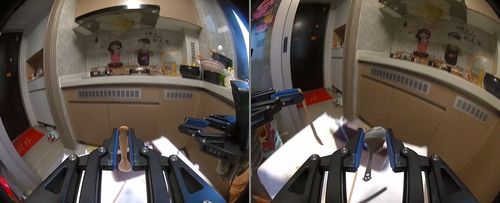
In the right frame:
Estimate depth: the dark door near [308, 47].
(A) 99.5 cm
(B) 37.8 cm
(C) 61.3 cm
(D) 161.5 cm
D
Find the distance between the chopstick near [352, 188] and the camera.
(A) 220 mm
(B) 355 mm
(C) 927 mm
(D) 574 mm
A
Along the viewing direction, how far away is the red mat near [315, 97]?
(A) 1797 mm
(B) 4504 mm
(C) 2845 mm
A
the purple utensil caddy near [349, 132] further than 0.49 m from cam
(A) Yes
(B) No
B
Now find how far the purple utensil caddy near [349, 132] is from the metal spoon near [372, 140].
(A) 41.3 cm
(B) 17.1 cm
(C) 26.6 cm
C
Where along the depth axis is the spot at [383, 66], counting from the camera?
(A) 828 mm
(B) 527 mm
A
